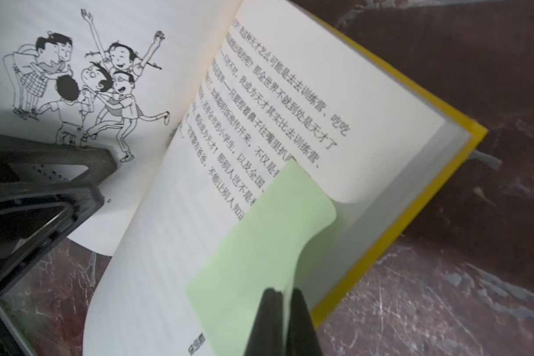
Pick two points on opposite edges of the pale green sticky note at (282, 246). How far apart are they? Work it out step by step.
True size ≈ 7.8 cm
Edge pixels: (206, 340), (326, 195)
Size in pixels = √((326 - 206)² + (340 - 195)²) = 188 px
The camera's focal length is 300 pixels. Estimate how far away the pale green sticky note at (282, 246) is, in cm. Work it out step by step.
Distance from the camera = focal length × true size / size in pixels = 300 × 7.8 / 188 = 12.4 cm
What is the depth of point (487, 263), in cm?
12.2
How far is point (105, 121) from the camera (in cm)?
17.7
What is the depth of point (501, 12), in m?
0.120
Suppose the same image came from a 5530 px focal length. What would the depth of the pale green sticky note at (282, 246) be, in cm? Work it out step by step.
Distance from the camera = focal length × true size / size in pixels = 5530 × 7.8 / 188 = 229.4 cm
